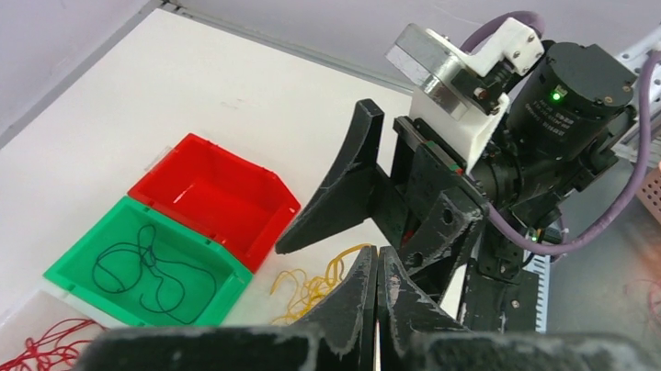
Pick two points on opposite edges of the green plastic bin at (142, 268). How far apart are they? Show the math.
True span: about 18.2 cm
Edges: (84, 235), (226, 313)
Span in the image = sqrt((226 - 84)^2 + (313 - 235)^2) = 162 px
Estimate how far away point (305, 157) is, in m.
0.66
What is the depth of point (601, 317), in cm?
60.7
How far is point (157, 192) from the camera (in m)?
0.53
